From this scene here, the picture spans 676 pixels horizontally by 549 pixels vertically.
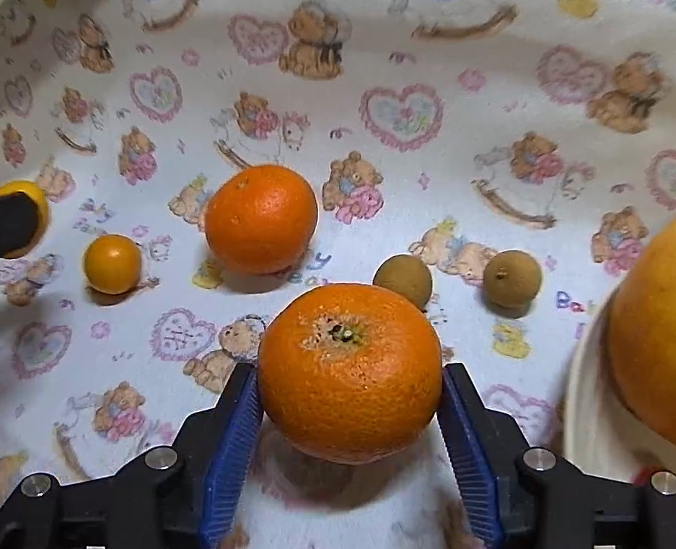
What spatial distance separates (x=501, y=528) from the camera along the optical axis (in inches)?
2.43

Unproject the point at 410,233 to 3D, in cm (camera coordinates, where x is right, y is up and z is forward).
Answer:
(3.4, 1.9, 20.3)

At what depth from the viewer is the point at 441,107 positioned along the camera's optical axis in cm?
17.2

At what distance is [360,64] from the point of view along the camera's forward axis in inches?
6.66

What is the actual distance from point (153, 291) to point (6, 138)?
8.35 inches

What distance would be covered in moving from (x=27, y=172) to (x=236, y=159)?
0.185 metres

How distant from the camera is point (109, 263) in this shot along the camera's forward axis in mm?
175

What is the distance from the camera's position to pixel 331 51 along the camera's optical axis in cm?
16.8

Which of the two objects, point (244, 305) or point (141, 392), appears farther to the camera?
point (244, 305)

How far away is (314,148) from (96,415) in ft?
0.501

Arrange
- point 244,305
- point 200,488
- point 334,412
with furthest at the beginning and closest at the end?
point 244,305 > point 334,412 > point 200,488

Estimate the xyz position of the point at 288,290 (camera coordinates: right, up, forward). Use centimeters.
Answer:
(-2.1, -0.7, 18.8)

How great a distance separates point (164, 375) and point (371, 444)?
0.096 m

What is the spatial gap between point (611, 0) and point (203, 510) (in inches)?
7.48

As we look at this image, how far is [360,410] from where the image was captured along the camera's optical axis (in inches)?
3.86

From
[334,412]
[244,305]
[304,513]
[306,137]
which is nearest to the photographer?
[334,412]

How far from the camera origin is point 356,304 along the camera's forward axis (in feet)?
0.362

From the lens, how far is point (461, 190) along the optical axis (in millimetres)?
194

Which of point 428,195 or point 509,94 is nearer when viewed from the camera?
point 509,94

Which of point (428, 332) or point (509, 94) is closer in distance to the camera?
point (428, 332)

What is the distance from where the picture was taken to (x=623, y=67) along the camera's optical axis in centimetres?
13.0

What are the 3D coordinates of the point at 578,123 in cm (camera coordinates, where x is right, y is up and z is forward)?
(9.8, 6.1, 15.5)

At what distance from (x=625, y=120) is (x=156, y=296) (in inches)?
8.50
